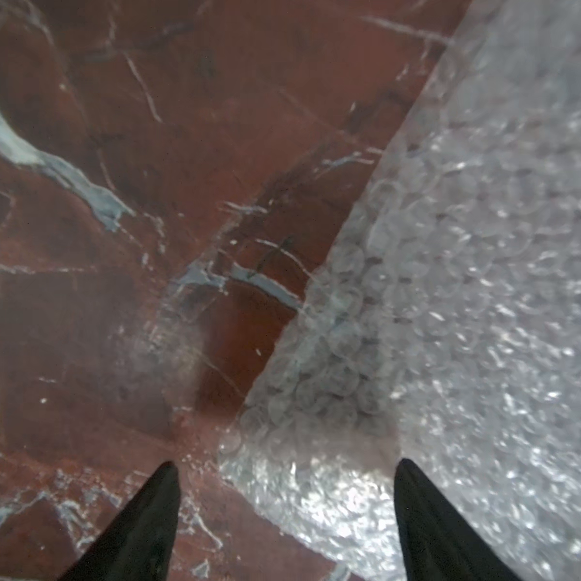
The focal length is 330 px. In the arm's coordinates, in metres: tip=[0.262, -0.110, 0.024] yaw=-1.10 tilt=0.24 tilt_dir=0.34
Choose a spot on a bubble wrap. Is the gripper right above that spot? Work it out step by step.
Bubble wrap: pixel (517, 337)
Where the gripper would land: (283, 443)
Error right in the image ≈ 0.070 m
Error up in the image ≈ 0.035 m
Image right, in the arm's axes = (cos(yaw), sin(yaw)) = (cos(-1.10), sin(-1.10)) = (0.454, -0.891)
Image up, in the arm's axes = (-sin(yaw), cos(yaw)) = (0.891, 0.454)
Move = error right · image right + error up · image up = 0.070 · (0.454, -0.891) + 0.035 · (0.891, 0.454) = (0.063, -0.046) m
New position = tip + move = (0.262, -0.110) + (0.063, -0.046) = (0.325, -0.156) m
Distance to move = √(0.063² + (-0.046)²) = 0.078 m
Lined up (within 0.02 m)? 0.078 ≥ 0.02, so no
